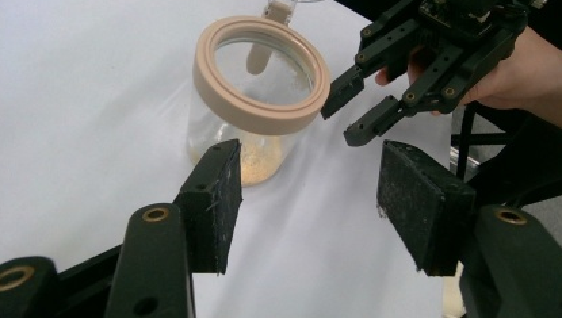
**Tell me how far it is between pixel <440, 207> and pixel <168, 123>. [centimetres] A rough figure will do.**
21 centimetres.

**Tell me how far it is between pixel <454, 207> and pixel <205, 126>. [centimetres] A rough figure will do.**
14 centimetres.

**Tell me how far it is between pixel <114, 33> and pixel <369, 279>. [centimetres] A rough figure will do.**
30 centimetres.

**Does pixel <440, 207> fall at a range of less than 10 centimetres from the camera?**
Yes.

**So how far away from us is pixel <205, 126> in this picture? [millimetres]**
179 millimetres.

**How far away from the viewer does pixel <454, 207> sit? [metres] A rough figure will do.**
0.07 metres.

